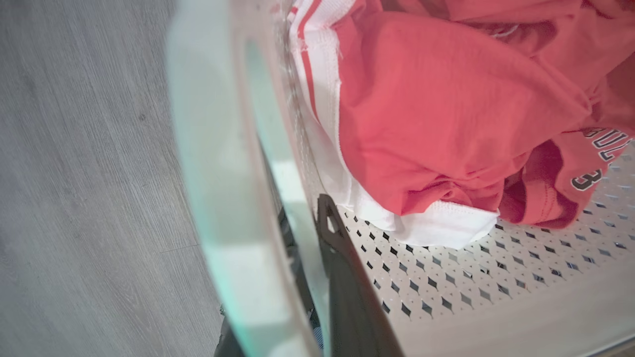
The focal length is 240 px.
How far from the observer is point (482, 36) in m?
0.112

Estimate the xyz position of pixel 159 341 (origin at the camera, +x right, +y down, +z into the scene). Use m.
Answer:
(-0.335, 0.365, 0.502)

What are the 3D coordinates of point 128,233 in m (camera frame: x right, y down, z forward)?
(-0.334, 0.110, 0.423)

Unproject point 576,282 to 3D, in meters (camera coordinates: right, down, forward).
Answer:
(0.171, 0.073, 0.149)

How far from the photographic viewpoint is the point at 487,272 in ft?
0.541

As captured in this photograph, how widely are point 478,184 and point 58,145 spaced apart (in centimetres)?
56.3

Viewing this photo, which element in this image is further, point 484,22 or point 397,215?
point 397,215

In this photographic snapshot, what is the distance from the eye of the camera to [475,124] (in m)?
0.128

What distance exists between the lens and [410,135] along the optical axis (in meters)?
0.128

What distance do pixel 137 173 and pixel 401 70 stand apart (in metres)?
0.440

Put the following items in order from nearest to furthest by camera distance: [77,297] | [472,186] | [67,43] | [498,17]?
[498,17] → [472,186] → [67,43] → [77,297]

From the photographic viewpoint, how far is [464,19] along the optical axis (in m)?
0.114

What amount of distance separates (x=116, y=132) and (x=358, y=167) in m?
0.422

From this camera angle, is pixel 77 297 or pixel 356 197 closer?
pixel 356 197

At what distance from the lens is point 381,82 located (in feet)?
0.380

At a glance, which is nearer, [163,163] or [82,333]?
[163,163]

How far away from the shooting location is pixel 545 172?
167 millimetres

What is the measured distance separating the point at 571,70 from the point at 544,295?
0.137m

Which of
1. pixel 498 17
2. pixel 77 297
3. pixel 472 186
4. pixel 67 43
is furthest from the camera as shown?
pixel 77 297

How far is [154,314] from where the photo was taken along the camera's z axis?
0.479m

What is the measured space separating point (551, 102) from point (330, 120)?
0.115m

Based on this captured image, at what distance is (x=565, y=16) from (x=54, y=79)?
0.576 meters

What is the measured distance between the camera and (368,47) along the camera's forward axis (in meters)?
0.116
